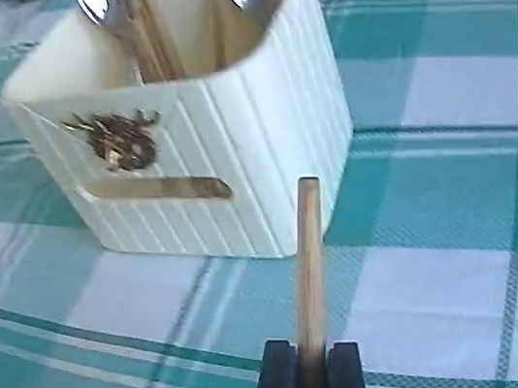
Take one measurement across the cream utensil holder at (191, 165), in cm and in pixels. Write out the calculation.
Physical size ≈ 17.6 cm
Opposite edges: (40, 159), (341, 84)
Size in pixels = sqrt((341 - 40)^2 + (159 - 84)^2) = 310 px
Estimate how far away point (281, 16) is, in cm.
26.7
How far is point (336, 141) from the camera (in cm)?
34.9
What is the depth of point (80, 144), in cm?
29.2
